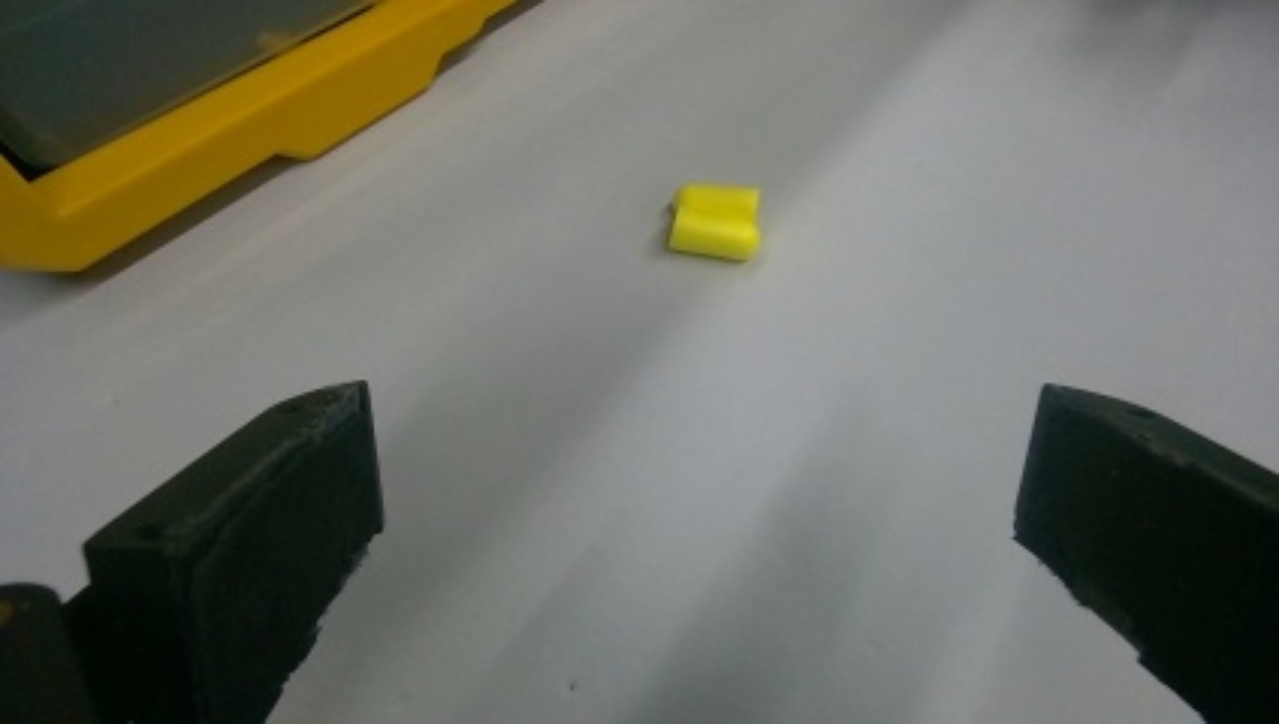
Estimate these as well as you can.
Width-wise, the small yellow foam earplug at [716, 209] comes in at 23 millimeters.
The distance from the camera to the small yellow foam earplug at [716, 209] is 187 millimeters.
